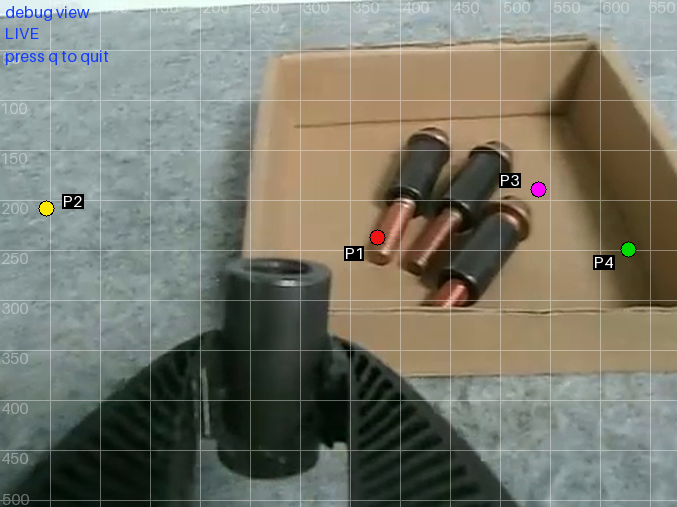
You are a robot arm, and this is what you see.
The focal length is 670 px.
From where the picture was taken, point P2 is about 0.304 metres away.
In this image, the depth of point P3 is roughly 0.303 metres.
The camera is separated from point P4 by 0.276 metres.
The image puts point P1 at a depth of 0.272 metres.
